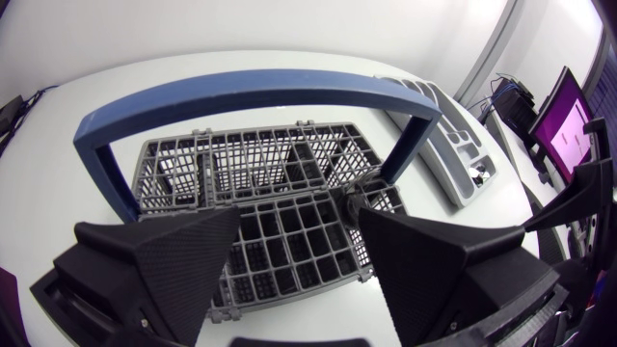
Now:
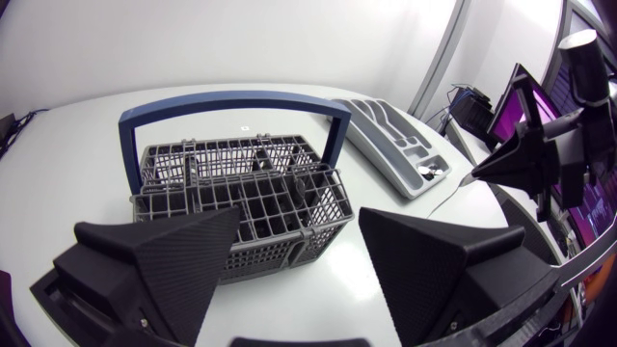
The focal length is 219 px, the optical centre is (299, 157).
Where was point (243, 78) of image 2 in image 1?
[278, 45]
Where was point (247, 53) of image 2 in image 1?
[283, 17]
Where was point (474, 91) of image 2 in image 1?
[519, 84]
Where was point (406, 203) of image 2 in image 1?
[455, 213]
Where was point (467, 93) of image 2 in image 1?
[511, 85]
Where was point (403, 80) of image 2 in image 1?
[450, 62]
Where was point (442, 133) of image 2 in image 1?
[483, 124]
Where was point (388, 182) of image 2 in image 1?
[439, 185]
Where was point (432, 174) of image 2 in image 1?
[481, 178]
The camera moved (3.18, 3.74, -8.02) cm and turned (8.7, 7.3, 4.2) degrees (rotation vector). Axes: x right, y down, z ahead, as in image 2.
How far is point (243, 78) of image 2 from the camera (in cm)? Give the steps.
In image 1: (278, 45)
Lens distortion: too large to triangulate
Depth by eye ≈ 69.8 cm
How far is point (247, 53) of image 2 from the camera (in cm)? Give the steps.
In image 1: (283, 17)
Lens distortion: too large to triangulate
Depth by eye ≈ 64.1 cm
